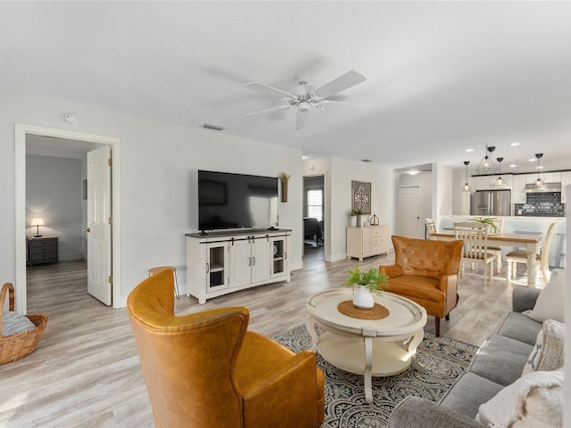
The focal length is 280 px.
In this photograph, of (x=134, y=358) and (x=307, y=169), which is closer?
(x=134, y=358)

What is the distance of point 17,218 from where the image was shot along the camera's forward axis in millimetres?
2807

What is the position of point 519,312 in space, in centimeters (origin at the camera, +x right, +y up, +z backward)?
(188, -79, -228)

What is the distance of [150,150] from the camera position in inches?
147

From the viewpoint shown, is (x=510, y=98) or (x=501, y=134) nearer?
(x=510, y=98)

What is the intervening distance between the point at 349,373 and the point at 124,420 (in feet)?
5.09

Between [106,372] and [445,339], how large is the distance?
2972 mm

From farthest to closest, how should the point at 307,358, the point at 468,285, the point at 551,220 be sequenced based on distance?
the point at 551,220 > the point at 468,285 > the point at 307,358

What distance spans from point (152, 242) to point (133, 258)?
12.1 inches

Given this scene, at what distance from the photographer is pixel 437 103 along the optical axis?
323 centimetres

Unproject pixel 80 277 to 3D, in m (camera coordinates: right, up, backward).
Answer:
(-3.65, -1.14, -4.92)

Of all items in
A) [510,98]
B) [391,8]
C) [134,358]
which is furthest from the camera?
[510,98]

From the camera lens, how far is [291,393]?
1.32m

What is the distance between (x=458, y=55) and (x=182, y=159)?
3.41 meters

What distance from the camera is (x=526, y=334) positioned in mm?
1887

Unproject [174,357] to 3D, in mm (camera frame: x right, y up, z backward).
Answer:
(-373, -479, -929)

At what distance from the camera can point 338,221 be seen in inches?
264

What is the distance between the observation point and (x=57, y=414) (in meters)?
1.73

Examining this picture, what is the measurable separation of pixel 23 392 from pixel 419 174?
9.35 meters

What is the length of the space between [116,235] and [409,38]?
3.66 metres

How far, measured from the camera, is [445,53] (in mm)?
2178

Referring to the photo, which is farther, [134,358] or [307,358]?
[134,358]

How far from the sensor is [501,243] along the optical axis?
4611 mm
